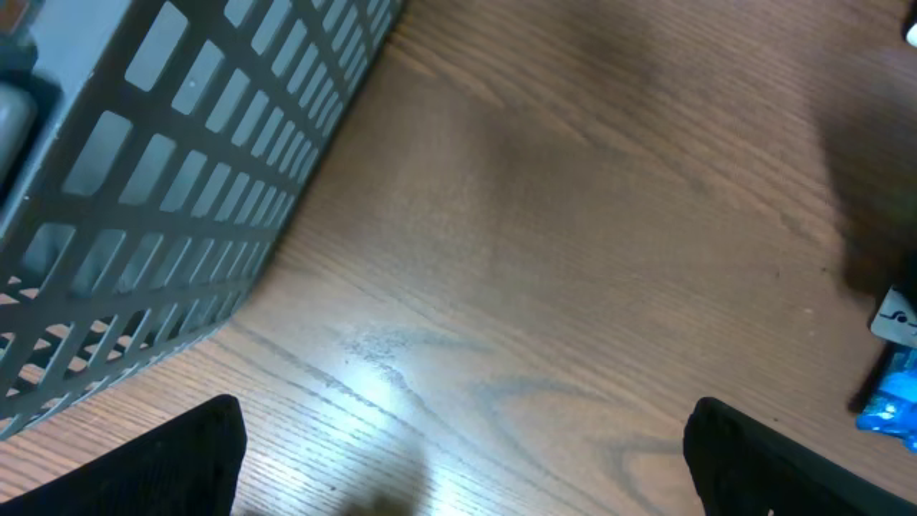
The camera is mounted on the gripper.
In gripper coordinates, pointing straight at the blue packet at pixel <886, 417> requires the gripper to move down.
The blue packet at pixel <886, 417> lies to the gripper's right.
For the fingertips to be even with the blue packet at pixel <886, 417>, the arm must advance 196 millimetres.
